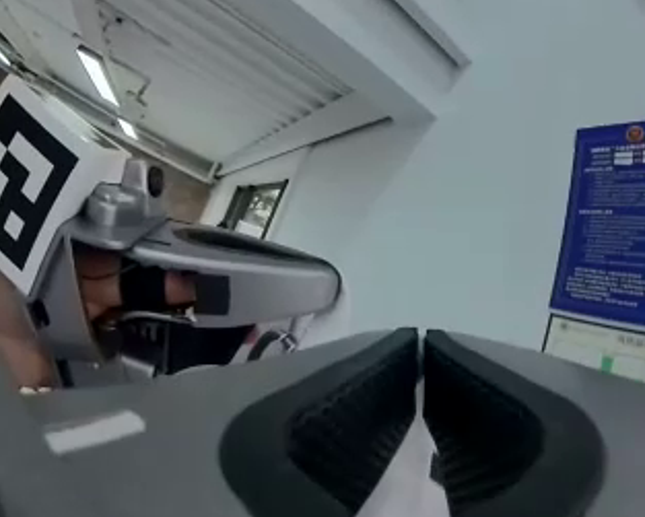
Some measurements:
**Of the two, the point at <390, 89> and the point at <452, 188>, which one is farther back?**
The point at <390, 89>.

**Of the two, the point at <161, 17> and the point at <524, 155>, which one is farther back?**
The point at <161, 17>.

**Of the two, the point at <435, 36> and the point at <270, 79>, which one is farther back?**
The point at <270, 79>.

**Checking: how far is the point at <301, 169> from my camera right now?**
227.3 centimeters.

